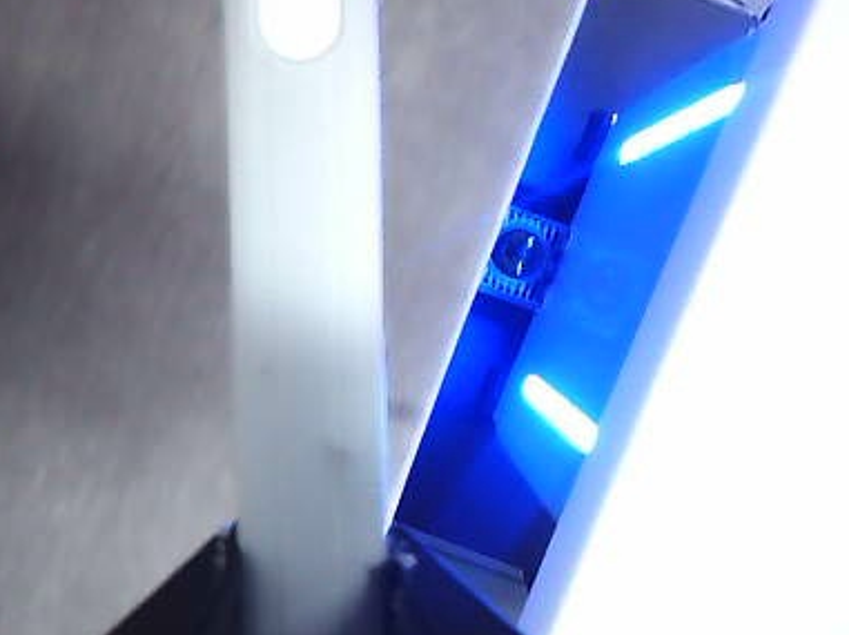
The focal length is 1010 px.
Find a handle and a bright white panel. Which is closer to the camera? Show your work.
Handle: at (301, 268), depth ≈ 11.3 cm
Bright white panel: at (832, 379), depth ≈ 25.4 cm
Comparison: 11.3 < 25.4
Answer: handle
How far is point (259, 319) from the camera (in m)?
0.114
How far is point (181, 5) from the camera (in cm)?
23.2
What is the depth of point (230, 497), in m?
0.245
